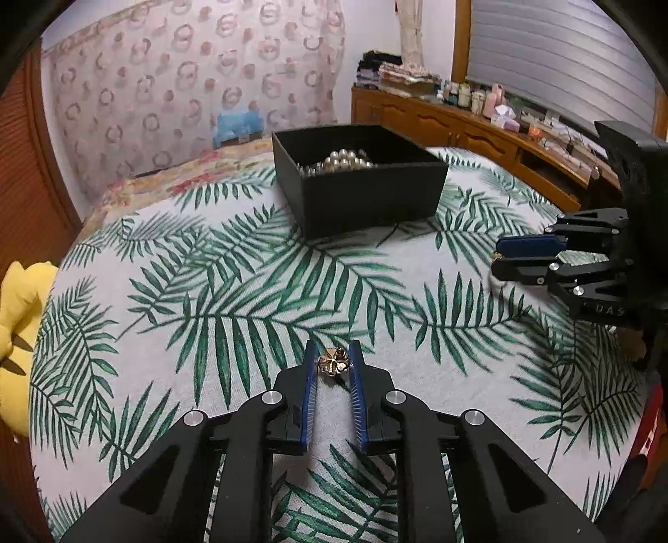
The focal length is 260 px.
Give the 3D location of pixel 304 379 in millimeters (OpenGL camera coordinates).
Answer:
(-11, -36, -92)

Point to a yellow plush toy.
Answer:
(17,318)

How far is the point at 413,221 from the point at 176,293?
0.205 meters

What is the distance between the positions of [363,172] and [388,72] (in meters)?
1.810

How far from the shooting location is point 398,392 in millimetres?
80

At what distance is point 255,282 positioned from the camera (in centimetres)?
16.9

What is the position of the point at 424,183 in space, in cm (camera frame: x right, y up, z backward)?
(7.5, 8.3, -19.2)

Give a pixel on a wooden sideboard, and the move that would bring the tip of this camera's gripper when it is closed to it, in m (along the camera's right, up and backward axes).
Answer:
[480, 130], offset (0.758, 0.828, -0.855)

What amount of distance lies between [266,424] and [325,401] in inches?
2.14

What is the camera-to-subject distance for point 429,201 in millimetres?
208

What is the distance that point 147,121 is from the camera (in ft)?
3.909

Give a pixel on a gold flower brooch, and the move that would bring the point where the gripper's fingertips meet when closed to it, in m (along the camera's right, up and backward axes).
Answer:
[333,362], offset (0.000, -0.005, 0.003)

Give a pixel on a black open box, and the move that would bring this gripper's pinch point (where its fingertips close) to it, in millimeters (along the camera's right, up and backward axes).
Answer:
[363,188], offset (22, 104, -46)

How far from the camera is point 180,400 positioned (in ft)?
0.369

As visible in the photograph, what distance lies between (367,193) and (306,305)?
3.66 inches

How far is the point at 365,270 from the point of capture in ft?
0.586

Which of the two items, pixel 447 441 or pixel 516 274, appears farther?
pixel 516 274

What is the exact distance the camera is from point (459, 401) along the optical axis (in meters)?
0.117

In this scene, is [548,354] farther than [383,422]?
Yes

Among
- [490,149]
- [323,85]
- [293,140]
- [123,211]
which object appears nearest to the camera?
[293,140]

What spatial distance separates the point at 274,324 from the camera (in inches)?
5.84
